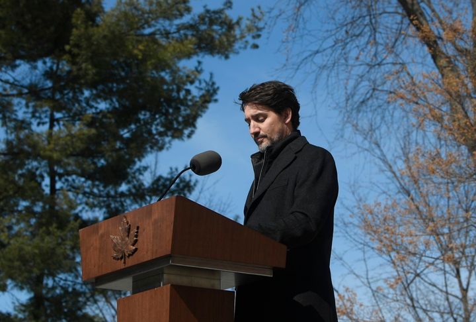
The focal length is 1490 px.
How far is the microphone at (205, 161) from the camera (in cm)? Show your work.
Edge pixels: (189, 162), (222, 162)
Actual size across the line of sight ≈ 11.8 cm
Size in pixels = 222 − 189 = 33 px
Distance = focal length × actual size / size in pixels = 1490 × 11.8 / 33 = 532.8 cm
